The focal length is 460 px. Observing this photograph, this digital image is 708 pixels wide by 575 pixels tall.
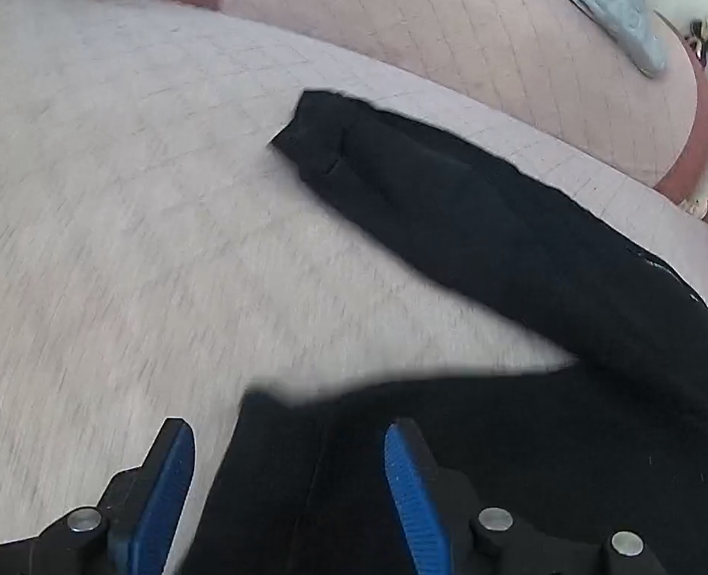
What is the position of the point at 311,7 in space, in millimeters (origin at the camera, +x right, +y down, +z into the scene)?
(-34, -288, 413)

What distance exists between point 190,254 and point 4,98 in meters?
0.182

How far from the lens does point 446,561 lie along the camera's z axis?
2.79 inches

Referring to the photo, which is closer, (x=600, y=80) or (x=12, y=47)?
(x=12, y=47)

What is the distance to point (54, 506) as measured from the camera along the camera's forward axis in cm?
12.8

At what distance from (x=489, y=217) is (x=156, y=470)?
0.838 feet

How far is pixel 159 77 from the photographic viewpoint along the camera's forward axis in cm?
27.8

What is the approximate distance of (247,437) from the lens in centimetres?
17.4

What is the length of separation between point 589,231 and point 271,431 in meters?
0.300

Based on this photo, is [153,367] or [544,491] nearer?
[153,367]

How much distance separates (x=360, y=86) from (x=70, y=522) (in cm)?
36.1

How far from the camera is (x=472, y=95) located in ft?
1.565

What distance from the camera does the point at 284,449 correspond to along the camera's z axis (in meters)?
0.177

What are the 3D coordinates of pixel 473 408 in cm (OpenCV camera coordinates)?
(6.1, 6.0, 22.3)

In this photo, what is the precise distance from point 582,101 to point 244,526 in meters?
0.541

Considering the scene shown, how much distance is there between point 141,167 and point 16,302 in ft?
0.336

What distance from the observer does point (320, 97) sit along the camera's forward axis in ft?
1.017

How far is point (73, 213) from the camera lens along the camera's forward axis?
0.197 meters

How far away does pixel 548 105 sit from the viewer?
478mm

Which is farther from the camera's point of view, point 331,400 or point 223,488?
point 331,400

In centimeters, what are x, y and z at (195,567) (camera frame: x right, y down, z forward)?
(-5.4, 10.0, 13.7)

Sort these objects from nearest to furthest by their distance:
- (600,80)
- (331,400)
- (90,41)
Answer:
(331,400) → (90,41) → (600,80)

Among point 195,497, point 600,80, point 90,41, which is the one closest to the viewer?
point 195,497
